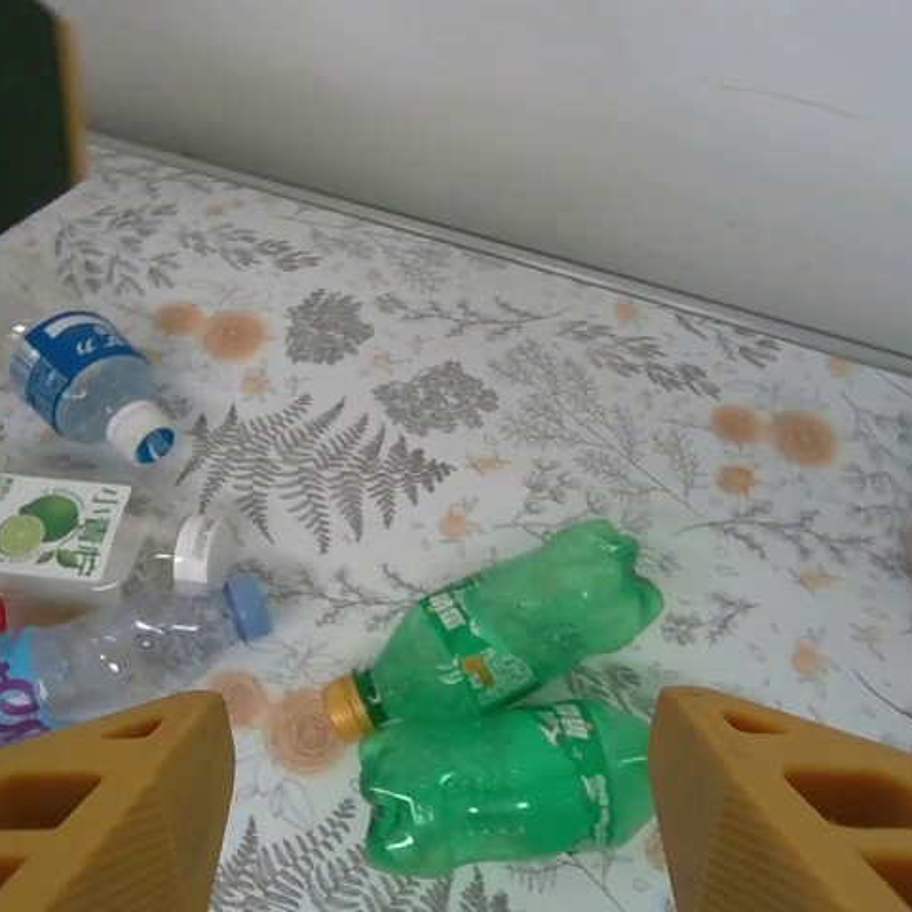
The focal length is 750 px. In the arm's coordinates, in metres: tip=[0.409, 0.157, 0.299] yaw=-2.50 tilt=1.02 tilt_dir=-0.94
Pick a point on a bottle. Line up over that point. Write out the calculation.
Bottle: at (508, 627)
Where the gripper would land: (434, 858)
Gap right in the picture: about 0.032 m
Gap up in the picture: about 0.090 m
Picture right, in the arm's axes = (cos(yaw), sin(yaw)) = (cos(-2.50), sin(-2.50)) = (-0.801, -0.598)
Picture up, in the arm's axes = (-sin(yaw), cos(yaw)) = (0.598, -0.801)
Move = gap right * picture right + gap up * picture up = 0.032 * (-0.801, -0.598) + 0.090 * (0.598, -0.801) = (0.028, -0.091) m
Goal = tip + move = (0.409, 0.157) + (0.028, -0.091) = (0.437, 0.066) m
Length of the move = sqrt(0.028^2 + (-0.091)^2) = 0.095 m
Lined up before moving (within 0.02 m)? 0.095 >= 0.02, so no
